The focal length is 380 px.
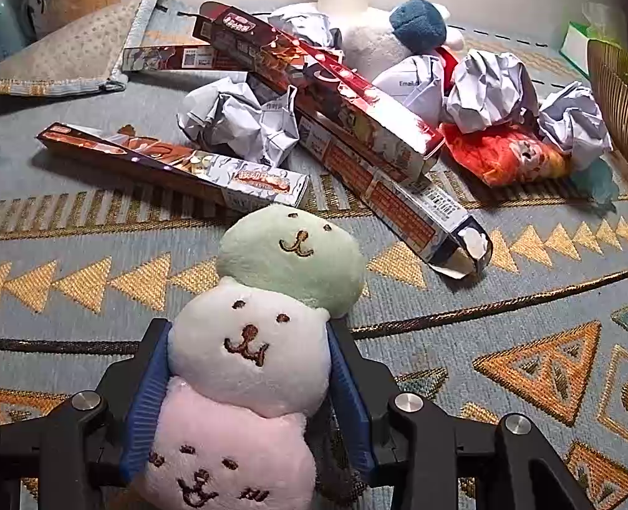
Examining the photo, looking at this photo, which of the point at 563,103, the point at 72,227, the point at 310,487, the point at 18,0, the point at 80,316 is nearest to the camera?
the point at 310,487

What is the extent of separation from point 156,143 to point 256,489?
158mm

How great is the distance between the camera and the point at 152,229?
16.1 centimetres

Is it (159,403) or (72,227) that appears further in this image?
(72,227)

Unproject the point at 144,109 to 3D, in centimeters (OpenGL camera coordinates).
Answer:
(-10.9, 9.6, -22.0)

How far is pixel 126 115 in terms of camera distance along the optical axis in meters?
0.21

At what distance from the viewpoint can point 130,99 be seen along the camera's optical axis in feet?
0.74

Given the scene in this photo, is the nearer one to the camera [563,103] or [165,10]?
[563,103]

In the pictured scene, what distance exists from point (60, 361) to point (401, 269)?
5.65 inches

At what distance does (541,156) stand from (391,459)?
200 mm

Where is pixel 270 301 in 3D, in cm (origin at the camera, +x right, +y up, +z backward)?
(-1.2, -1.3, -11.0)

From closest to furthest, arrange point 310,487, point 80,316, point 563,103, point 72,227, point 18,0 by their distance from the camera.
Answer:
point 310,487 → point 80,316 → point 72,227 → point 563,103 → point 18,0

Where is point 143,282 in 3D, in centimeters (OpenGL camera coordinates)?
(-6.8, -1.2, -14.4)

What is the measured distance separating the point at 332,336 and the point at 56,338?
10.5cm

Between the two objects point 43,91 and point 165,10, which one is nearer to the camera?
point 43,91

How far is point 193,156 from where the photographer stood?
16.5 centimetres

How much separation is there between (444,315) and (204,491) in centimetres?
11.3

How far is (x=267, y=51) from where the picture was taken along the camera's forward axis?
0.19 m

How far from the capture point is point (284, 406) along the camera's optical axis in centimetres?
9.2

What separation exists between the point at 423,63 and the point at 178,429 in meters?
0.23

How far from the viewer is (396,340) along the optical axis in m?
0.14

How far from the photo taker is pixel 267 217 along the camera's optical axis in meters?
0.13

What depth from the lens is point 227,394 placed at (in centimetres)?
9.1
